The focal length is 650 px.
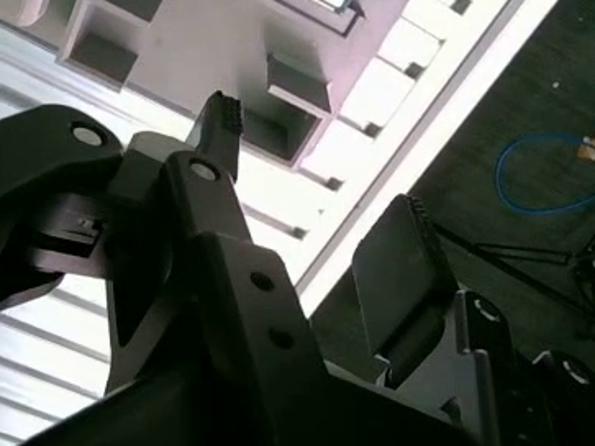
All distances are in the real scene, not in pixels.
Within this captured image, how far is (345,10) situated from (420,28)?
0.160 ft

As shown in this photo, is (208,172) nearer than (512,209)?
Yes

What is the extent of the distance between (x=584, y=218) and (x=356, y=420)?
1.499 metres

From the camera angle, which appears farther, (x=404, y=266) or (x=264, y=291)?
(x=404, y=266)

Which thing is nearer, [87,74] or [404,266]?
[404,266]

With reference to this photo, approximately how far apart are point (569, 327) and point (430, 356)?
1.626 metres

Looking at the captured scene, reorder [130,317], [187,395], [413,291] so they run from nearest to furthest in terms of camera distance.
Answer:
[187,395]
[130,317]
[413,291]

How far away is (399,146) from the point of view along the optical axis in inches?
14.87

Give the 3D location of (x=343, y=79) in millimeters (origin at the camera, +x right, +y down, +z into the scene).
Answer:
(24, -76, 344)

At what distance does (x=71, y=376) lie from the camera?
464 millimetres

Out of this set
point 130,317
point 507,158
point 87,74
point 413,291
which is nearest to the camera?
point 130,317

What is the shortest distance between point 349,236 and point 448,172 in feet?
3.336

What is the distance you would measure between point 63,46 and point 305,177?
0.512ft

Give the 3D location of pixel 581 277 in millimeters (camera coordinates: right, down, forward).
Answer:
(572, 111, 1338)

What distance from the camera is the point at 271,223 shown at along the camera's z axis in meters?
0.401

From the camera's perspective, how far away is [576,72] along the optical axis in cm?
126.1

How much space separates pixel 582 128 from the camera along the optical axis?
1.325 m

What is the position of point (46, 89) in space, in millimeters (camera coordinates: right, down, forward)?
(-137, -73, 346)

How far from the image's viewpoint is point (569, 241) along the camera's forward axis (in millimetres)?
1473

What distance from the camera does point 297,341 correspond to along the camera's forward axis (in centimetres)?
8.2

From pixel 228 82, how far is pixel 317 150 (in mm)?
65

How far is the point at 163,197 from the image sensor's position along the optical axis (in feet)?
0.364

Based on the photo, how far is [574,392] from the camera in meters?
0.109
